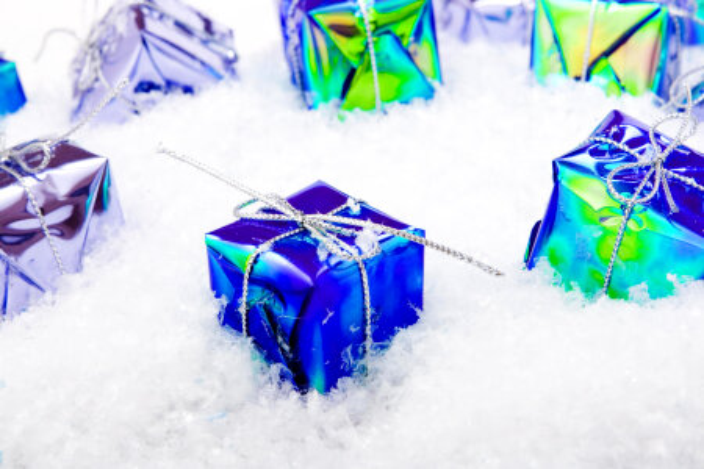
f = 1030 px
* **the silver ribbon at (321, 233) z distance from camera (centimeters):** 13.0
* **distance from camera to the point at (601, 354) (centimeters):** 12.5
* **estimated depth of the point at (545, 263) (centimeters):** 14.1
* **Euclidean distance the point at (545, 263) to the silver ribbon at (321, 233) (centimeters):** 3.2
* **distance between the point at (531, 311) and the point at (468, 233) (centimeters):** 2.1
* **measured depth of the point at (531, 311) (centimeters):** 13.5
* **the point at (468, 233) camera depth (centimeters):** 15.3
